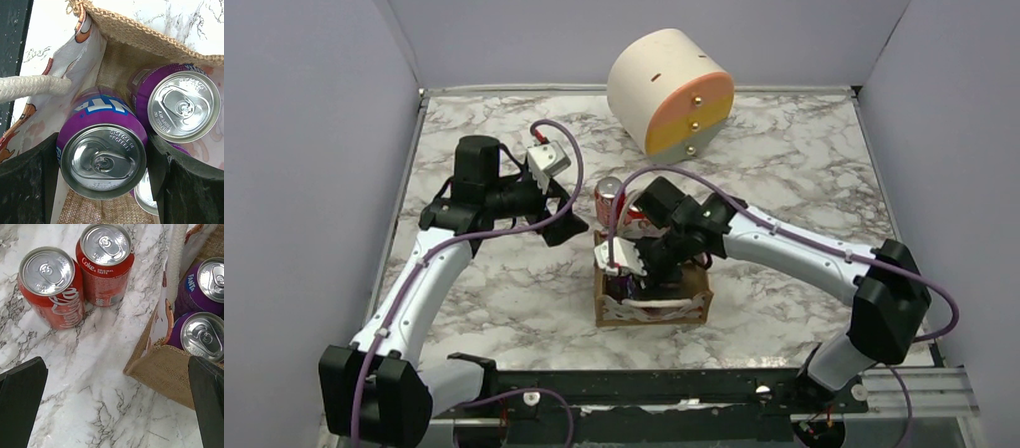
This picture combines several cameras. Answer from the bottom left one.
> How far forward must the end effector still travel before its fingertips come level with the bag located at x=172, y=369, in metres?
0.045 metres
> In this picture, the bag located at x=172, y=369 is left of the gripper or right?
Right
